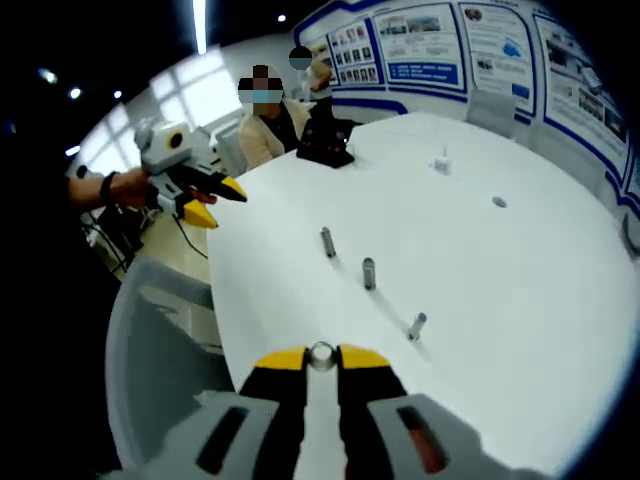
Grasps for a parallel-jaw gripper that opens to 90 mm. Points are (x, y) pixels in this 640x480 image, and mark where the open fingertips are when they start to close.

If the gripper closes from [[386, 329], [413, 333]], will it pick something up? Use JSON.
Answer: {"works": false, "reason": "finger_hits_object"}

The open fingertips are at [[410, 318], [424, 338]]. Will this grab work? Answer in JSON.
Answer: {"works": true}

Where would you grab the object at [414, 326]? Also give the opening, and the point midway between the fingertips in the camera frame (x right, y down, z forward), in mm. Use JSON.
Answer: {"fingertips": [[405, 336], [427, 319]], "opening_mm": 33, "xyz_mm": [105, 90, 207]}

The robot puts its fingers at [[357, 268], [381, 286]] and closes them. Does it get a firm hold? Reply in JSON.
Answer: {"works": true}

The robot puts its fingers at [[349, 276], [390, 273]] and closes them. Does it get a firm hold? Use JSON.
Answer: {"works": true}

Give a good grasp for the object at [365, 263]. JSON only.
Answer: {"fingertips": [[356, 277], [383, 275]]}

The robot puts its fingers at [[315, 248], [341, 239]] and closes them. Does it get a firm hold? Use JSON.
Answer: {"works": true}

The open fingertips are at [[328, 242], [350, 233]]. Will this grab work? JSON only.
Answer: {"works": false, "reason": "finger_hits_object"}

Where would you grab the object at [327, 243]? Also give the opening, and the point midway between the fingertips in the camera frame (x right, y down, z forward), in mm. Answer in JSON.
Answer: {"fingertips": [[314, 242], [343, 244]], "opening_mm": 49, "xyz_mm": [8, -6, 329]}

